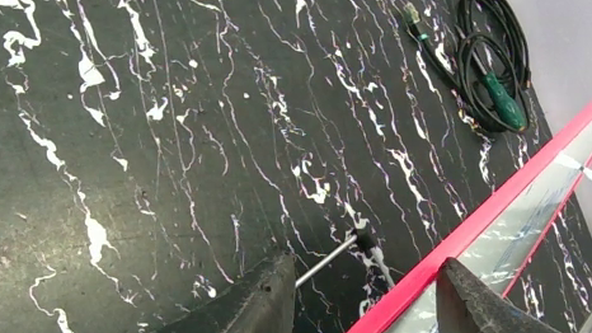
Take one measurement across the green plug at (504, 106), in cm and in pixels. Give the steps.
Physical size ≈ 8.3 cm
Edges: (484, 80), (522, 129)
Size in the image = √((522 − 484)² + (129 − 80)²) = 62 px
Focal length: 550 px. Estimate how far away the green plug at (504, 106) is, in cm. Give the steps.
Depth = focal length × physical size ÷ size in the image = 550 × 8.3 ÷ 62 = 73.6 cm
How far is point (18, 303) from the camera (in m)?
0.294
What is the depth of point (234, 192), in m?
0.414
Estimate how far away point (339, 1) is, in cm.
57.0
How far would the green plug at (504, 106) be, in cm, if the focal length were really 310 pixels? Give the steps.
Depth = focal length × physical size ÷ size in the image = 310 × 8.3 ÷ 62 = 41.5 cm
